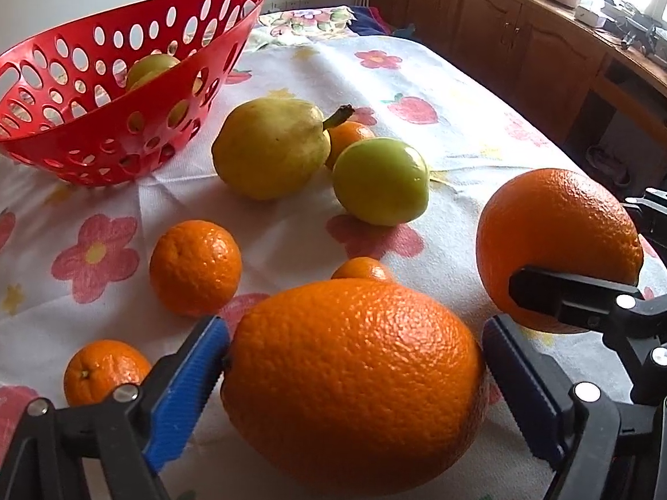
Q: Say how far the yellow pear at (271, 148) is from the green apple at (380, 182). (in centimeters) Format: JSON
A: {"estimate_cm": 6.0}
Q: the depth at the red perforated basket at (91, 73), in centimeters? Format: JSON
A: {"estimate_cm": 24.6}
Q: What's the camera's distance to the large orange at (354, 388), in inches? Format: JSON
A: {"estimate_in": 3.0}
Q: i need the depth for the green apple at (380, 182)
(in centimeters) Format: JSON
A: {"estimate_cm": 18.4}
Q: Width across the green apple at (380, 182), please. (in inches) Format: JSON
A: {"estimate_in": 2.1}
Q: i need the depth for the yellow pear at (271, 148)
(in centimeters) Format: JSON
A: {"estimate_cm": 17.8}
